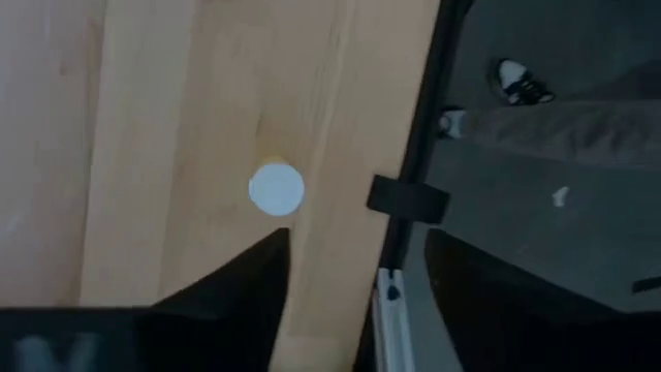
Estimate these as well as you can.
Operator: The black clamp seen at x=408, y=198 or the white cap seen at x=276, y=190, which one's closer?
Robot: The white cap.
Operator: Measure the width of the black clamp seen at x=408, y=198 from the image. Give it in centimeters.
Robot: 2.6 centimeters.
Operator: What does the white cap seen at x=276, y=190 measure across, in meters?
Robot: 0.027 meters.
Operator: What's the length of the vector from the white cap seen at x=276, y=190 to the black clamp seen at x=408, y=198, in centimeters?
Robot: 11.0 centimeters.
